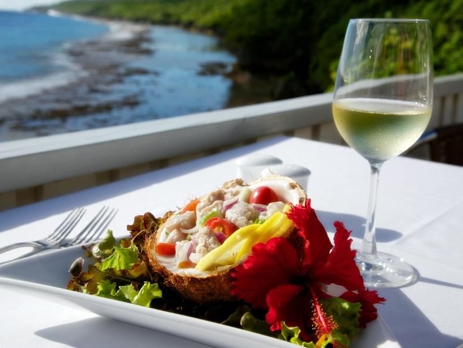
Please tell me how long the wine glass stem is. 0.083 metres.
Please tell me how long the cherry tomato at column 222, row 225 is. 0.024 metres.
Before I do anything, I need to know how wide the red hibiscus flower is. 0.090 metres.
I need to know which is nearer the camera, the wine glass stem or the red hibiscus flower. The red hibiscus flower.
